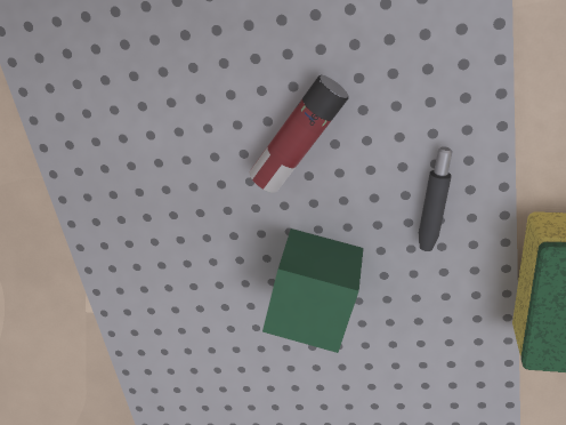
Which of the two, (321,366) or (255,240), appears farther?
(321,366)

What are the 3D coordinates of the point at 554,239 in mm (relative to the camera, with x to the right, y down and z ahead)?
(101, 10, 239)

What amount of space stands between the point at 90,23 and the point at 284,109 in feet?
0.276

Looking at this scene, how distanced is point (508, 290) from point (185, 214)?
14.6 centimetres

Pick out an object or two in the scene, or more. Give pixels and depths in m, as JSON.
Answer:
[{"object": "battery", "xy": [298, 134], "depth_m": 0.245}, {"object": "plug", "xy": [435, 200], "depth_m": 0.255}, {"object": "cube", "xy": [314, 290], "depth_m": 0.255}]

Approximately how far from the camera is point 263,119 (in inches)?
10.24

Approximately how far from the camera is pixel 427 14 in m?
0.231

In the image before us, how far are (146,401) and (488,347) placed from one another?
182 mm

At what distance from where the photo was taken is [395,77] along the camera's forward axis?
24.3cm

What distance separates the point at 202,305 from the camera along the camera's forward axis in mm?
310

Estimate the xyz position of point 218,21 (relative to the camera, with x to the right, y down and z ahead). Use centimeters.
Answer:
(-2.5, -7.3, 24.4)

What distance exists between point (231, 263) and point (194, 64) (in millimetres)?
93

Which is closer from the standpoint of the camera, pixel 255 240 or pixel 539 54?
pixel 539 54

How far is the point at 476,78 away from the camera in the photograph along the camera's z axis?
0.239m

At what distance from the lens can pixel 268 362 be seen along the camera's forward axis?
12.62 inches

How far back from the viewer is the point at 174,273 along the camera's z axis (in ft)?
0.998

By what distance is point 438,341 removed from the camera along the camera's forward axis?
297 mm
